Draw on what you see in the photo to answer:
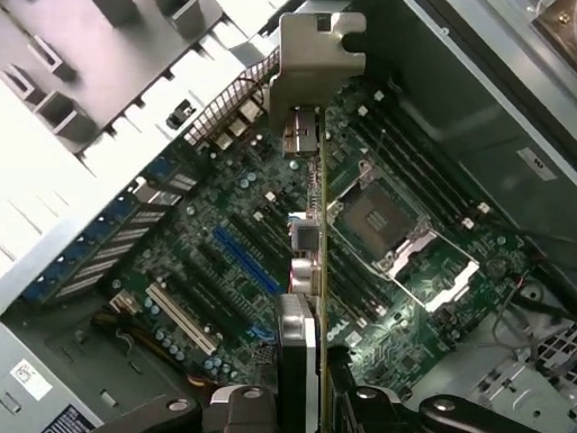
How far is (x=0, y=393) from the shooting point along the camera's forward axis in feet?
0.892

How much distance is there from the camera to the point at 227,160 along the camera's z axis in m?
0.420

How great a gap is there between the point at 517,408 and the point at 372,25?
326 millimetres

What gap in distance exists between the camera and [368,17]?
0.346 meters

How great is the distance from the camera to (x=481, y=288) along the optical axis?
16.97 inches

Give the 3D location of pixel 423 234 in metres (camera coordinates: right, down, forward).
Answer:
(0.128, 0.017, 0.423)

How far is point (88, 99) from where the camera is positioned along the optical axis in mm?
431

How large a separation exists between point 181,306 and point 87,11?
30.3cm

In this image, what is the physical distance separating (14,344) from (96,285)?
14.1cm

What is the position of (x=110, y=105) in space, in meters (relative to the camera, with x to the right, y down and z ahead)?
(-0.175, -0.110, 0.432)

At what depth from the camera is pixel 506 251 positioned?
43.2 cm

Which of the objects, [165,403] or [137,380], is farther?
[137,380]

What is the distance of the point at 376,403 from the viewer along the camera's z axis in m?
0.104

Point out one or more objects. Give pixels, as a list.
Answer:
- gpu (304, 290)

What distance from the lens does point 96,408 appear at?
11.09 inches

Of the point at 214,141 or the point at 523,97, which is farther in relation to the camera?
the point at 214,141

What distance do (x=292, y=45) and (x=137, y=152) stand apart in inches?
6.87

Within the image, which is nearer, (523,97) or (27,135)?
(523,97)
